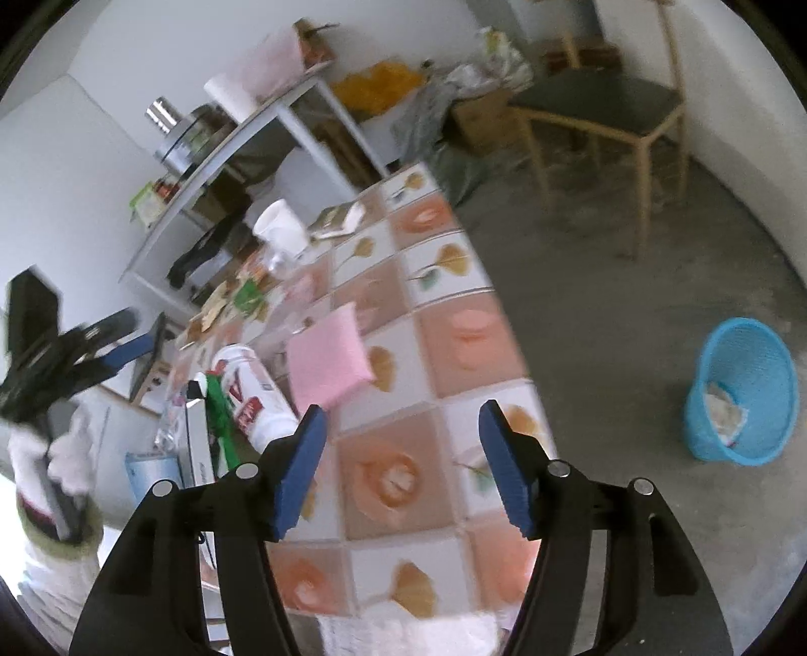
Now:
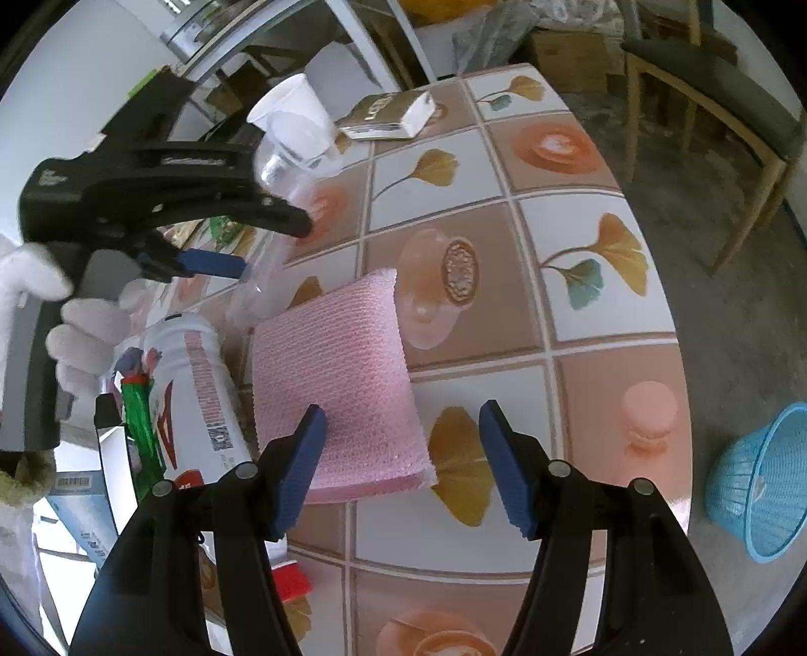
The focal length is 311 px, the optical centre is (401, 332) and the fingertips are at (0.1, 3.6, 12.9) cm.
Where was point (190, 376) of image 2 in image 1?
[248, 366]
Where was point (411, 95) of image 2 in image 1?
[348, 206]
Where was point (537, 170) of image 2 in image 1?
[413, 234]
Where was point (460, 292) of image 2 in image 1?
[375, 301]
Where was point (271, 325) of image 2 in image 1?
[290, 336]
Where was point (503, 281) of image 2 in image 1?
[393, 291]
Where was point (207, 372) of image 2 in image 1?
[258, 366]
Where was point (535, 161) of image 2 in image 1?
[413, 229]
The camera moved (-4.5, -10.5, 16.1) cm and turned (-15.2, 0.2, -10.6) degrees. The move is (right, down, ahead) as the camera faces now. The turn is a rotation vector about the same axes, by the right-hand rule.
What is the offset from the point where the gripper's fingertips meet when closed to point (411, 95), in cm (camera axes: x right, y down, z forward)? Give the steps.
In image 1: (348, 206)
Lens distortion: too large to triangulate
Depth by eye ~ 22.3 cm
Right of the camera ~ 0.9 cm
Down from the camera ~ -21.6 cm
Offset = (right, down, depth) - fingertips = (0.9, -21.6, 22.3) - (0.1, 3.6, 12.9) = (0.8, -25.2, 9.4) cm
Would the fingertips close on that exact spot? no
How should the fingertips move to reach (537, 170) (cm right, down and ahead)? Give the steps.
In image 1: (413, 234)
Lens distortion: too large to triangulate
Depth by eye ~ 17.1 cm
Right of the camera ~ 9.0 cm
Down from the camera ~ -10.7 cm
Offset = (right, down, depth) - fingertips = (9.0, -10.7, 17.1) - (0.1, 3.6, 12.9) = (8.9, -14.3, 4.2) cm
Would the fingertips close on that exact spot? no
